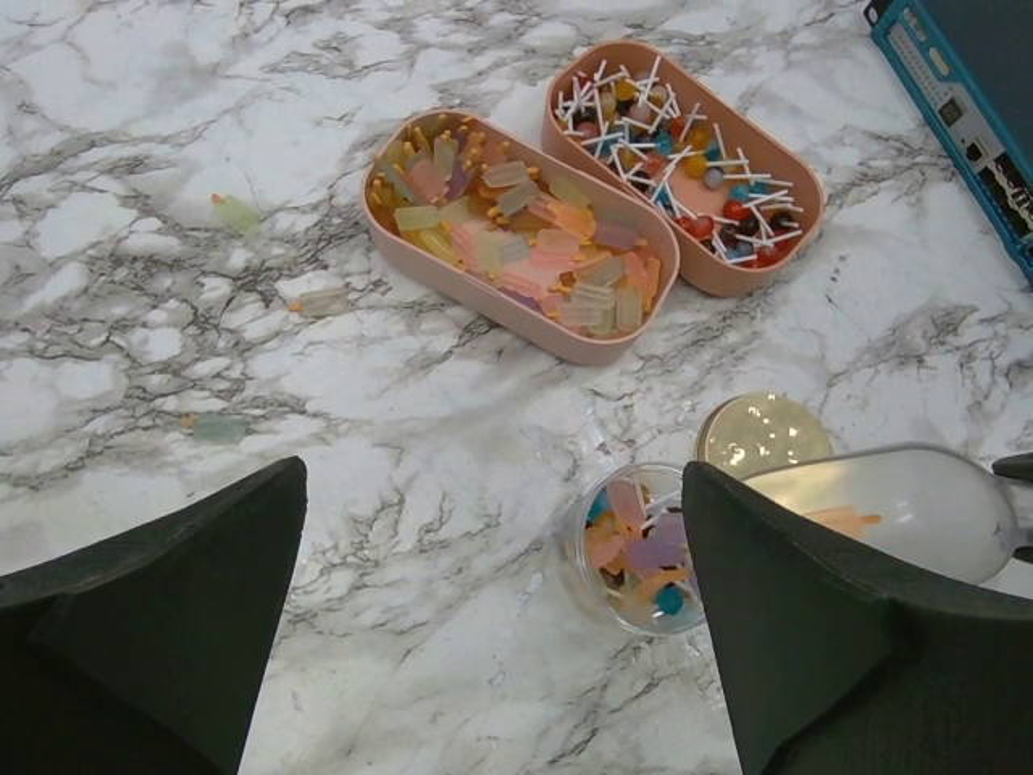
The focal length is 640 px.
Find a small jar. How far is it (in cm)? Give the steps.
Position in the image: (651, 598)
Endpoints: (613, 473), (639, 634)
Size in pixels = sqrt((639 - 613)^2 + (634 - 473)^2) = 163 px
Actual size ≈ 8.5 cm
Distance = focal length * actual size / size in pixels = 640 * 8.5 / 163 = 33.4 cm
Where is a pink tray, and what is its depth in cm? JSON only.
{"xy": [414, 262], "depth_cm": 37.6}
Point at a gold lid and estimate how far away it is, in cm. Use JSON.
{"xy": [759, 431], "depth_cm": 38.3}
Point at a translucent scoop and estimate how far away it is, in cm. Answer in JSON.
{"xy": [915, 501], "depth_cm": 23.2}
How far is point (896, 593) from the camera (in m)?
0.072
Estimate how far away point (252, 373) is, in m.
0.370
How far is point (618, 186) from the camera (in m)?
0.391
